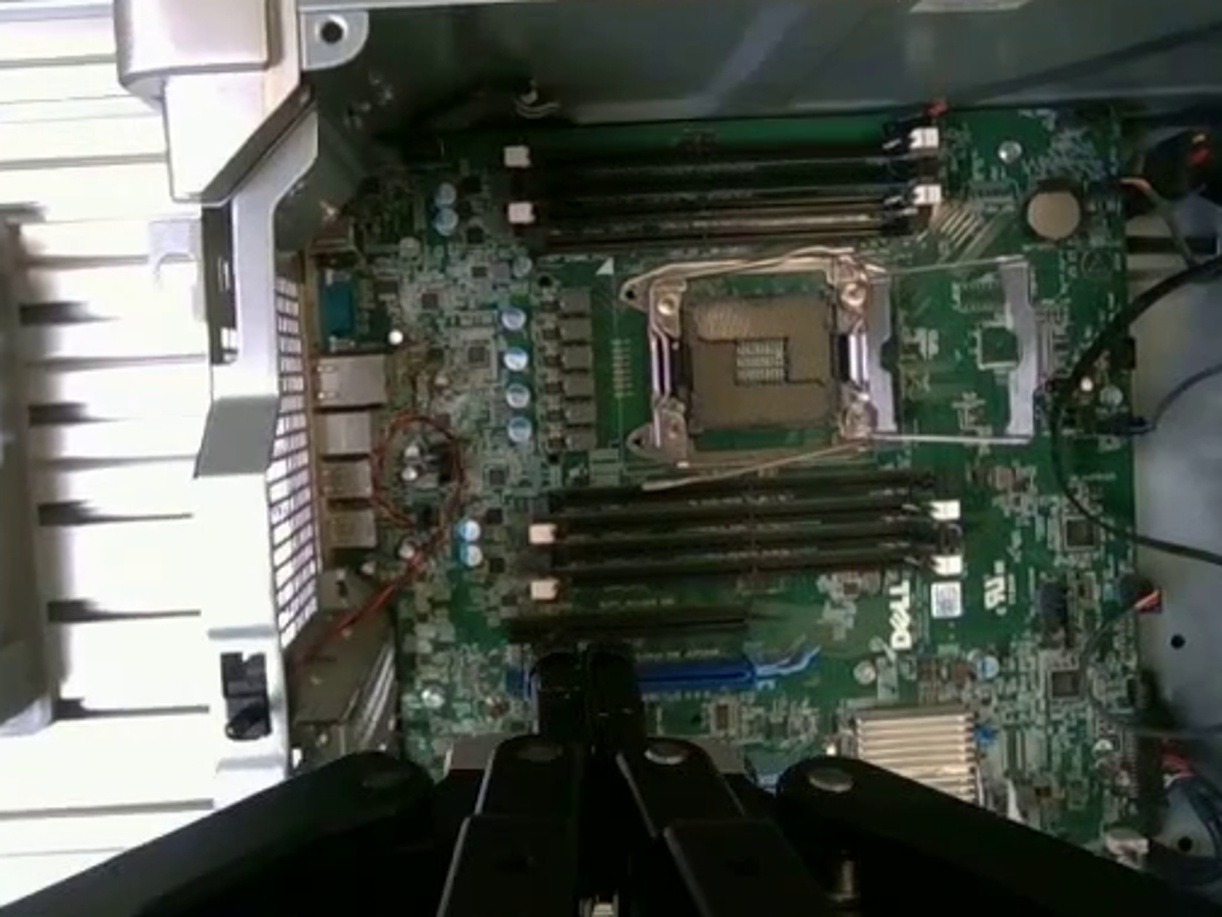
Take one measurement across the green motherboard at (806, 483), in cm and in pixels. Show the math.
Real size ≈ 25.2 cm
Edge pixels: (385, 496), (1049, 476)
Size in pixels = √((1049 − 385)² + (496 − 476)²) = 664 px
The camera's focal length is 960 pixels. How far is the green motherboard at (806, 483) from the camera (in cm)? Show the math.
Depth = focal length × real size ÷ size in pixels = 960 × 25.2 ÷ 664 = 36.4 cm
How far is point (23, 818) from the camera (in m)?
0.381
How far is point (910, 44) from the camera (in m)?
0.281
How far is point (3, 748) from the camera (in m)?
0.379
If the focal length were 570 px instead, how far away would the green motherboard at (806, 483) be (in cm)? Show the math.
Depth = focal length × real size ÷ size in pixels = 570 × 25.2 ÷ 664 = 21.6 cm
